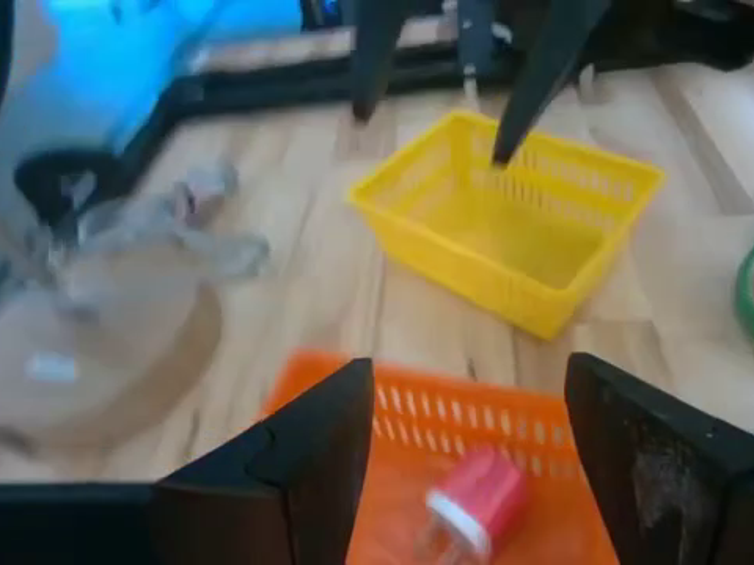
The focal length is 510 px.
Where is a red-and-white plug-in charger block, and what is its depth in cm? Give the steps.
Position in the image: (476, 501)
Edges: (450, 533), (516, 467)
Span in pixels = sqrt((516 - 450)**2 + (533 - 467)**2) = 93 px
Physical span ~ 3.7 cm
Depth = focal length * physical span / span in pixels = 510 * 3.7 / 93 = 20.3 cm
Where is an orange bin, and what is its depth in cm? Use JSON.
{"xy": [442, 415], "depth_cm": 22.6}
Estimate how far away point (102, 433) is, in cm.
27.4
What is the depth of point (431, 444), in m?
0.241
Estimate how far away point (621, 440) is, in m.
0.082
